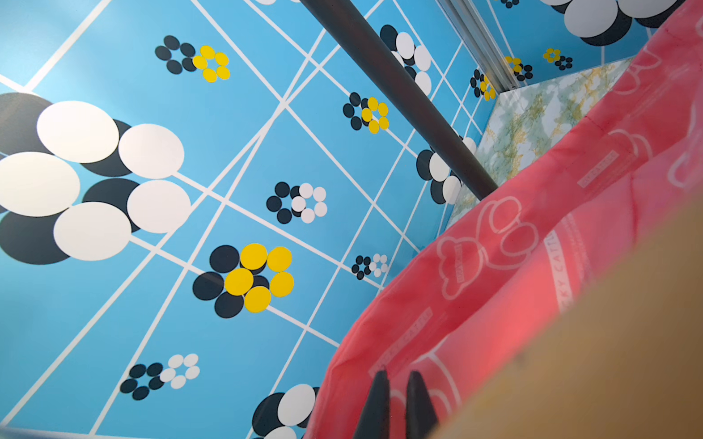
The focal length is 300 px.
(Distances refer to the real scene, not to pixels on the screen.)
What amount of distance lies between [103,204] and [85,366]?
0.531ft

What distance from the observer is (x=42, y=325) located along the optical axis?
1.118 ft

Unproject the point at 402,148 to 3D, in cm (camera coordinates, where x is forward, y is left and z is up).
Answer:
(54.8, -9.8, 12.4)

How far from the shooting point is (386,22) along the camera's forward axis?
0.50 metres

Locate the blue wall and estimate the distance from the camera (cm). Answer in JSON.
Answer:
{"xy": [86, 326], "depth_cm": 35.7}

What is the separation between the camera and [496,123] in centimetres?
58.3

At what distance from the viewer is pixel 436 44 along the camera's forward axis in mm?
565

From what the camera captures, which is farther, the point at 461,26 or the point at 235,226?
the point at 461,26

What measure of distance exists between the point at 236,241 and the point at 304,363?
0.697 feet

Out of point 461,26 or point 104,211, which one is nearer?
point 104,211

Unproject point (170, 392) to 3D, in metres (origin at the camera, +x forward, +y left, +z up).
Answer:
(0.402, 0.217, -0.198)

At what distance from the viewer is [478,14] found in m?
0.57

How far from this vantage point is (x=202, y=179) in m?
0.39

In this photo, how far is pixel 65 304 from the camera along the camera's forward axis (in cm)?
34.7

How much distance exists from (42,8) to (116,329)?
30.1 centimetres

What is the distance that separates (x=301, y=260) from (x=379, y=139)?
0.23 meters

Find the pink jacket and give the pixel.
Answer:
(527, 266)

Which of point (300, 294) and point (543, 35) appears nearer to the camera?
point (300, 294)

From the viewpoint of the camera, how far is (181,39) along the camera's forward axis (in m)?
0.37
